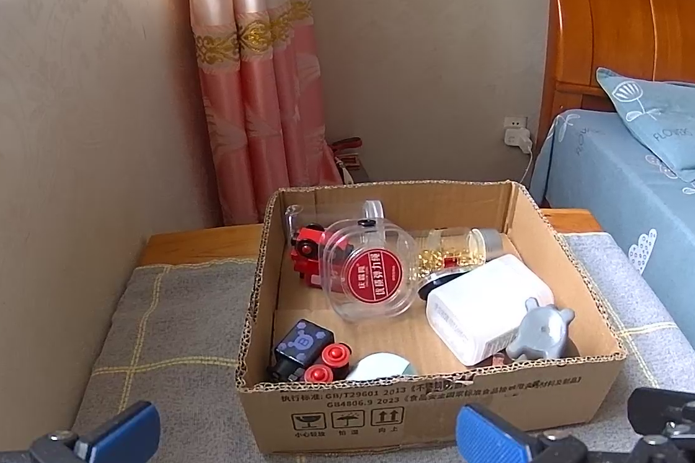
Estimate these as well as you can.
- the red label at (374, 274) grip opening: 0.046 metres.
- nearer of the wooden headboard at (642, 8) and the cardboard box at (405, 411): The cardboard box.
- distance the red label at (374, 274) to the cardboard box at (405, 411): 0.119 metres.
